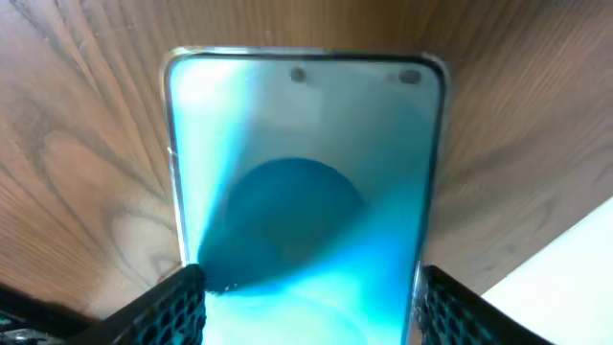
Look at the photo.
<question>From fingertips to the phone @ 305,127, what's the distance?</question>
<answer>49 millimetres</answer>
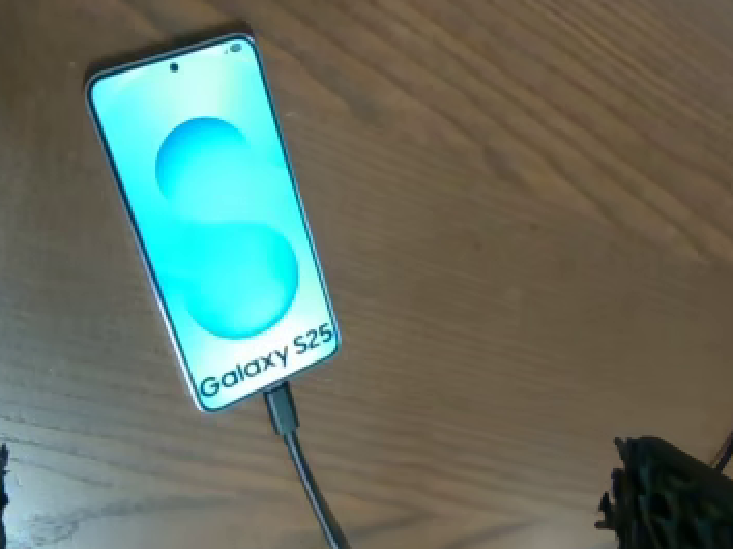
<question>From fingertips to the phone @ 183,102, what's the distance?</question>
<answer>189 millimetres</answer>
